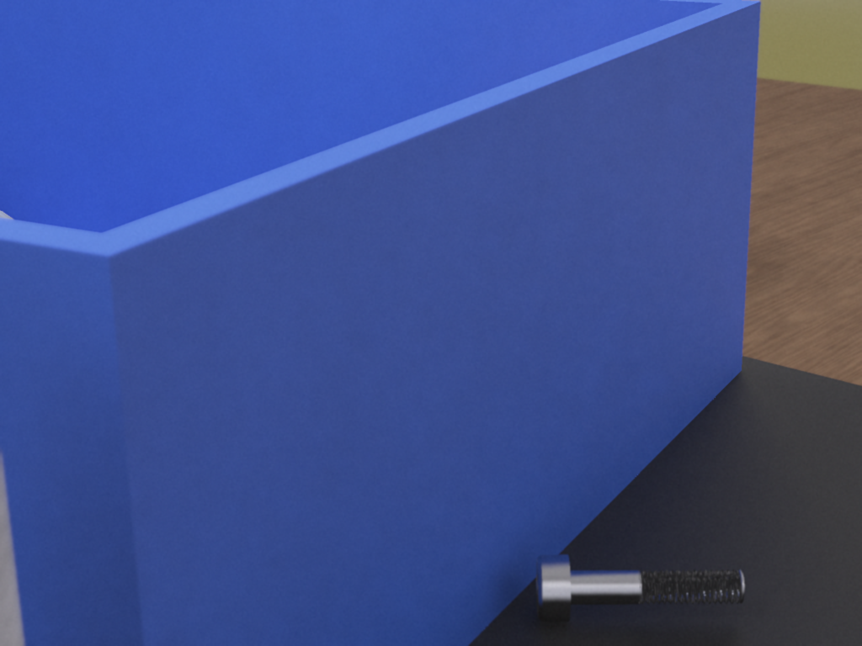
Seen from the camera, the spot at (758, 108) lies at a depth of 4825mm.
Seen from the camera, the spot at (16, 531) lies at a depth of 243mm.
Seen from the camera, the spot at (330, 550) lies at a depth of 282mm.
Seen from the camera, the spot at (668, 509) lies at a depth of 406mm.
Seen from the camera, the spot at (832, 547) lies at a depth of 384mm.
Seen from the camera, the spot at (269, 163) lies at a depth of 560mm.
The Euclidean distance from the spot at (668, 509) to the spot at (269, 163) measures 225mm.
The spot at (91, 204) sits 609mm from the camera.
